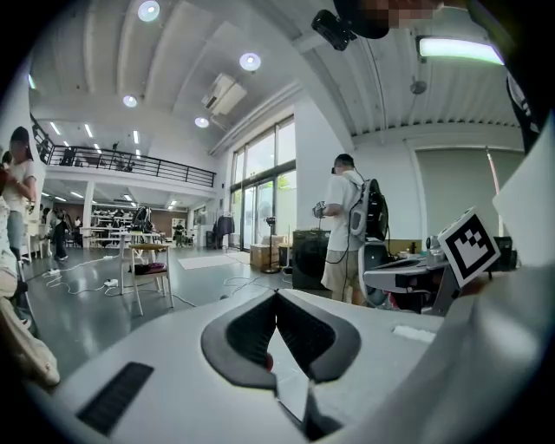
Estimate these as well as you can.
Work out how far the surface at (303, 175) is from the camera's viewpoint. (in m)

I'd say 2.739m.

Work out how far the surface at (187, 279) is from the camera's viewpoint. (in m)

I'd say 1.779m.

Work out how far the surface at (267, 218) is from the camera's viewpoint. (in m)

I'd say 2.616m.

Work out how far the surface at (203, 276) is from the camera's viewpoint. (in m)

I'd say 2.030m.

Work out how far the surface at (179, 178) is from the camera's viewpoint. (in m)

I'd say 4.499m.

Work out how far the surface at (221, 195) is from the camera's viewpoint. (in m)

I'd say 5.156m.

